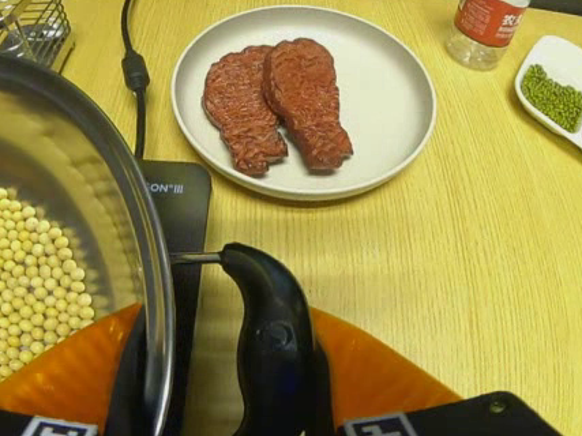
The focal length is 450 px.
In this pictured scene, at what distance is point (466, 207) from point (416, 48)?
0.193 metres

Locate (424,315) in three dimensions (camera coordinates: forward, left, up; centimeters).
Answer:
(27.5, -8.9, -7.5)

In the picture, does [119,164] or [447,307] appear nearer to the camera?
[119,164]

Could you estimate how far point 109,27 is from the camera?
0.370 metres

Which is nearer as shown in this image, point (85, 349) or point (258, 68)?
point (85, 349)

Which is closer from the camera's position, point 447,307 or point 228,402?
point 228,402

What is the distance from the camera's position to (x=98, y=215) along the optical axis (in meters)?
0.166

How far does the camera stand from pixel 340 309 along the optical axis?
27.5 centimetres

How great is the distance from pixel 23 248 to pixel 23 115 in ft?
0.239

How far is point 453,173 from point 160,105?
244 mm

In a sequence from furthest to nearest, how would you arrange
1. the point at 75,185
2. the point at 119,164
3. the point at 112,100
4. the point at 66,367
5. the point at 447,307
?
the point at 112,100 → the point at 447,307 → the point at 75,185 → the point at 119,164 → the point at 66,367

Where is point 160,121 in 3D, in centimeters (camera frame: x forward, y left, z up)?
(32.7, 10.3, 8.5)

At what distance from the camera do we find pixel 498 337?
267 mm

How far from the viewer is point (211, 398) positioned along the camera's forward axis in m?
0.237

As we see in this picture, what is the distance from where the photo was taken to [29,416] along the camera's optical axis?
0.068 metres

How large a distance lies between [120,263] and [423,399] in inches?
4.81

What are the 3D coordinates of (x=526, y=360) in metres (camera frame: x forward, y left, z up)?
(0.258, -0.165, -0.119)

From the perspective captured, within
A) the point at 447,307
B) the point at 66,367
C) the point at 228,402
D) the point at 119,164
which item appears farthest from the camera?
the point at 447,307

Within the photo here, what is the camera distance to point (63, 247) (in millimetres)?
183

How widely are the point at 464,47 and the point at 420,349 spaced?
0.994 feet

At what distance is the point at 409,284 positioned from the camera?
285mm

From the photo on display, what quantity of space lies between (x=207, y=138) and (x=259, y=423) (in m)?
0.257

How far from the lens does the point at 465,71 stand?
378mm
